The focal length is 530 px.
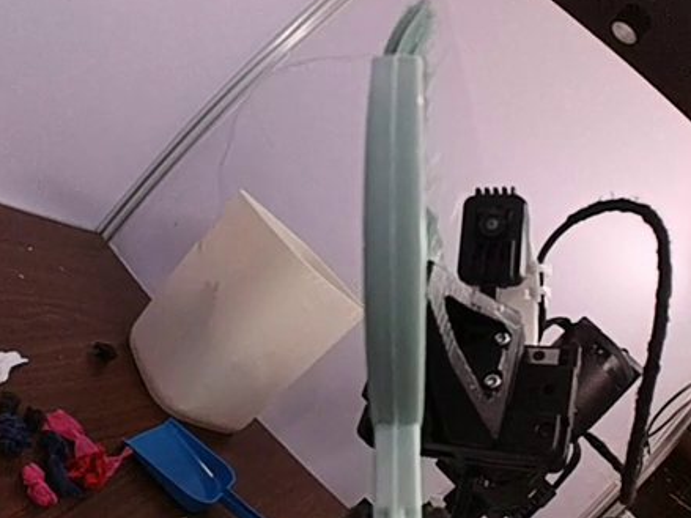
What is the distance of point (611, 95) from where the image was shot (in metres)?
0.861

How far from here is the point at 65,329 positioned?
585mm

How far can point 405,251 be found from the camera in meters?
0.084

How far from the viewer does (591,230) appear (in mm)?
851

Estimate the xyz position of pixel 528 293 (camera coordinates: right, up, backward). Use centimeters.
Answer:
(9.6, -1.8, -26.9)

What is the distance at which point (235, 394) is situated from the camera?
65.3cm

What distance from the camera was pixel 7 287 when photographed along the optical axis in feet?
1.772

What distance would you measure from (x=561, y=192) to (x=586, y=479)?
1.656ft

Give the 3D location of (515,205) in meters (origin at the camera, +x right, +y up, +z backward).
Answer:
(0.089, 0.028, -0.269)

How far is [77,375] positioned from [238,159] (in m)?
0.557

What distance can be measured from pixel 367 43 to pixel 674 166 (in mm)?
628

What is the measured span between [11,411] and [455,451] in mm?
389

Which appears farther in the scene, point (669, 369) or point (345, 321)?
point (669, 369)

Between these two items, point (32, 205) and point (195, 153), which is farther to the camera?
point (195, 153)

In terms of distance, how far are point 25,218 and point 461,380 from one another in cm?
75.5

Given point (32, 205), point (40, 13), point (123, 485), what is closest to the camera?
point (123, 485)

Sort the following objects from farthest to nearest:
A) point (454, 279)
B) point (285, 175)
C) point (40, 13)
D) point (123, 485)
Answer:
point (285, 175), point (40, 13), point (123, 485), point (454, 279)

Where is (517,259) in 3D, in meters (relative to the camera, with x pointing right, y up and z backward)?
(0.088, 0.000, -0.262)

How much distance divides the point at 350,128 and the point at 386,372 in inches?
35.67

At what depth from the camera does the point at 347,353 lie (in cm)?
88.2

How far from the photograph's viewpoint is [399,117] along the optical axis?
9.0cm

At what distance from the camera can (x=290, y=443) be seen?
874mm

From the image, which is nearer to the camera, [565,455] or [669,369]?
[565,455]
